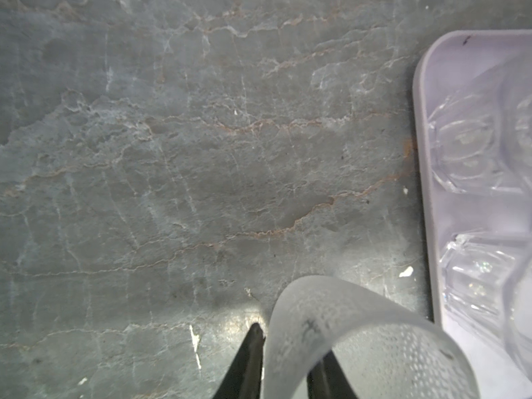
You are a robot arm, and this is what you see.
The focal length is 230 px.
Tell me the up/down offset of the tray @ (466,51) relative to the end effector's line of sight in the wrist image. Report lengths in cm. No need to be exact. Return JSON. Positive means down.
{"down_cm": -11}
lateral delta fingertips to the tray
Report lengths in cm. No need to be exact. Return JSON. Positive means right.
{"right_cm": 13}
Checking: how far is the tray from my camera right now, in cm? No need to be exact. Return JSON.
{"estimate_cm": 16}
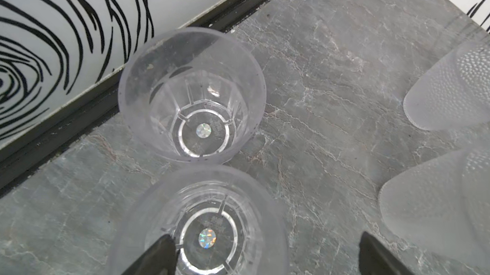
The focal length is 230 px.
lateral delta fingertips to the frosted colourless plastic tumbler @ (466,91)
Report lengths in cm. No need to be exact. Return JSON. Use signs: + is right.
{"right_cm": 18}
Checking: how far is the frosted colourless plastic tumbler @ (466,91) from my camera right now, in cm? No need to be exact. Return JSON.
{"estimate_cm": 21}
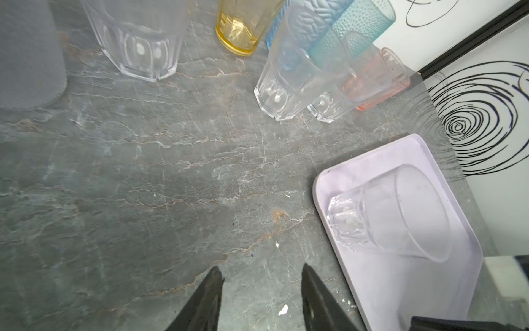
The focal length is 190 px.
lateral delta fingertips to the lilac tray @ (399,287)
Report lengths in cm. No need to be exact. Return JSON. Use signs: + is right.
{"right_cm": 19}
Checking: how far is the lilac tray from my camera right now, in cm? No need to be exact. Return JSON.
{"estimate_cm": 25}
